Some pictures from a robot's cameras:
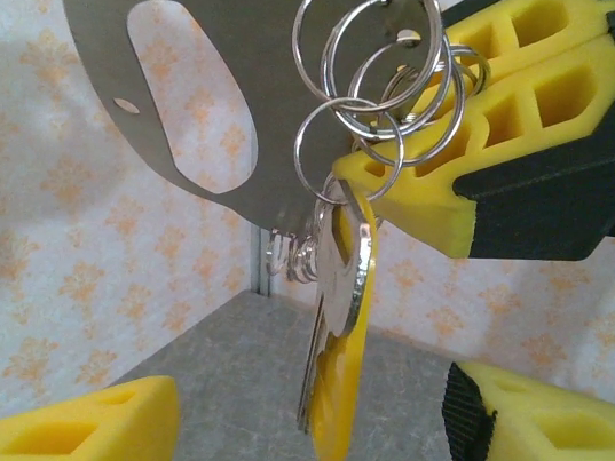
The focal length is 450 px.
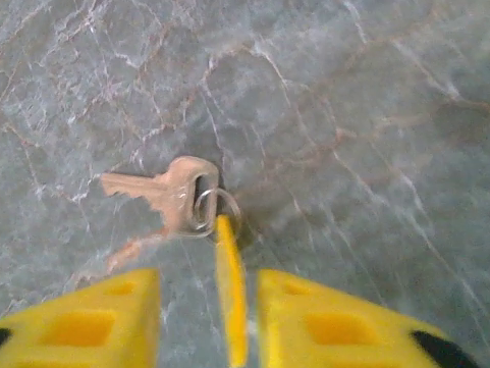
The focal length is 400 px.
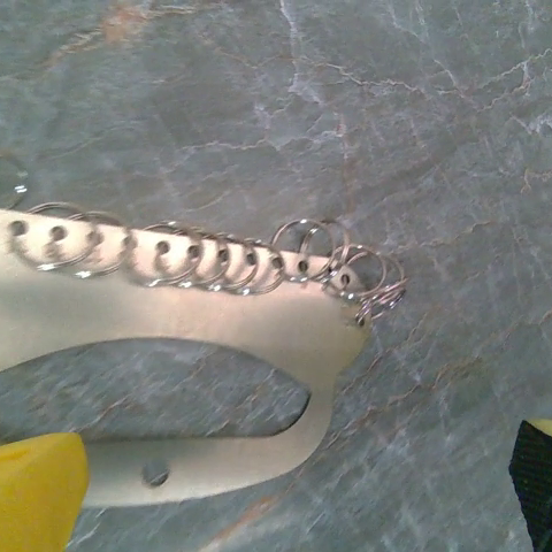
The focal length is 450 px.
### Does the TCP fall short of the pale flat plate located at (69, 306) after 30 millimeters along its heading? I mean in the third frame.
yes

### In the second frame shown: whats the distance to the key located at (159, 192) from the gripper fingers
48 millimeters away.

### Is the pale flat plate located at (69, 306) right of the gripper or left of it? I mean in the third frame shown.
Left!

